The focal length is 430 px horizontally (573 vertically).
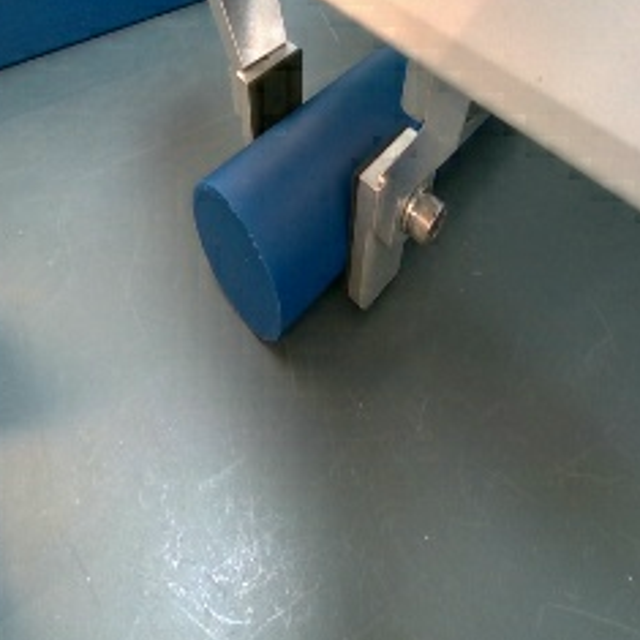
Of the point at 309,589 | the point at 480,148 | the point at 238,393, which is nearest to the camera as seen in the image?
the point at 309,589

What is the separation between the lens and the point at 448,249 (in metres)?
0.16

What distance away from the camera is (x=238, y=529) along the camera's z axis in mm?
111

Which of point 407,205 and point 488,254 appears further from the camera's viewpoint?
point 488,254

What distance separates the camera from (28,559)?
10.5cm

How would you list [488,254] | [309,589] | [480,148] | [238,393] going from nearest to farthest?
[309,589], [238,393], [488,254], [480,148]

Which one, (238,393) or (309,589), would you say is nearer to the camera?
(309,589)

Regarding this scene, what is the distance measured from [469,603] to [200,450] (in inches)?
2.98

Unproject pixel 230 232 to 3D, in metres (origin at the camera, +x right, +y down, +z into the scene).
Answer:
(-0.026, -0.019, 0.120)

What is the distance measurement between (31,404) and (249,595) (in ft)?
0.26

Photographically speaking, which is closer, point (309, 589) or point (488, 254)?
point (309, 589)

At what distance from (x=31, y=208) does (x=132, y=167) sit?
3.9cm

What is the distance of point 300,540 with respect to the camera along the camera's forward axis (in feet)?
0.36

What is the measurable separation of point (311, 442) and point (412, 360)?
3.8 cm

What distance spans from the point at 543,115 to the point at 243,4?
98mm

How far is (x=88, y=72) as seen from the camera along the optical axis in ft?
0.65

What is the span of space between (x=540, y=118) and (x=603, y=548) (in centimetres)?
9.2

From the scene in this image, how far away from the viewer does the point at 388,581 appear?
10.7 cm

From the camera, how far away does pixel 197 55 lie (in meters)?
0.21

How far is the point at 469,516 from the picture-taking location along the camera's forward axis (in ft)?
0.38

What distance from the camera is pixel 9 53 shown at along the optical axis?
19.5cm

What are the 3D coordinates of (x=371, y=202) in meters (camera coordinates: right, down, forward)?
(0.014, -0.023, 0.112)

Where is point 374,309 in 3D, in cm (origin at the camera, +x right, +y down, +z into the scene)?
(1.8, -0.3, 14.3)
